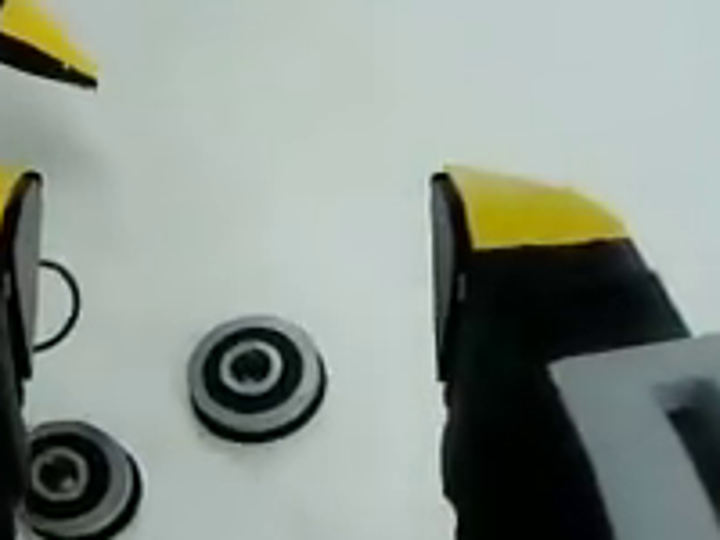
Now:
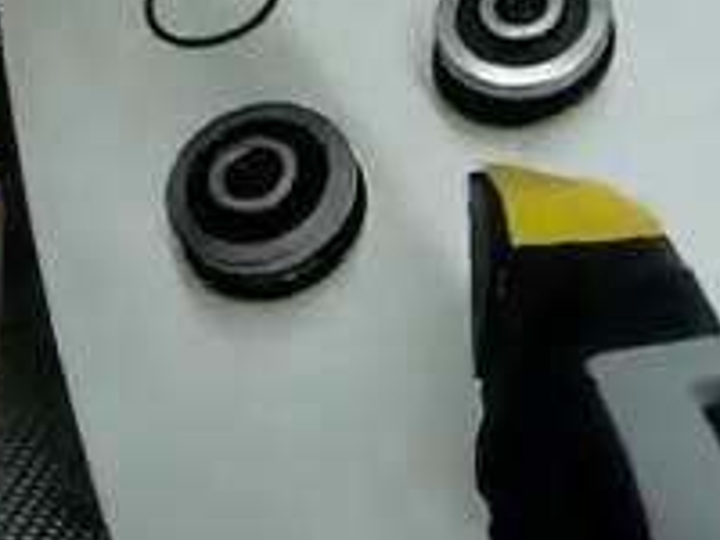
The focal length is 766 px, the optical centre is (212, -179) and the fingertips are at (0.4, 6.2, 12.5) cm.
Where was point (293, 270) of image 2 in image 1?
[91, 533]
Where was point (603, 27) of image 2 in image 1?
[314, 381]
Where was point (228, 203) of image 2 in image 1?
[43, 493]
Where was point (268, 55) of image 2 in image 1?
[70, 367]
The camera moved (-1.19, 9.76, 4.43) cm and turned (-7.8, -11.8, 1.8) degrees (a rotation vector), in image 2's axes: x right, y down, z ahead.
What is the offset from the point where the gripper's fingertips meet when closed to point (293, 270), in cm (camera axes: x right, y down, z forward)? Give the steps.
Same point in image 1: (91, 533)
Lens distortion: too large to triangulate
Depth ≈ 13.4 cm
Right of the camera ≈ 1.6 cm
Down from the camera ≈ 9.0 cm
Offset = (right, down, depth) − fingertips = (1.6, 9.0, 13.4) − (0.4, 6.2, 12.5) = (1.2, 2.8, 0.9) cm
Between the fingers? no
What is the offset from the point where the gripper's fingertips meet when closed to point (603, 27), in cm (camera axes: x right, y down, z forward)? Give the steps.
Same point in image 1: (314, 381)
Lens distortion: too large to triangulate
Depth ≈ 14.9 cm
Right of the camera ≈ 8.6 cm
Down from the camera ≈ 4.5 cm
Offset = (right, down, depth) − fingertips = (8.6, 4.5, 14.9) − (0.4, 6.2, 12.5) = (8.2, -1.7, 2.4) cm
Between the fingers? no
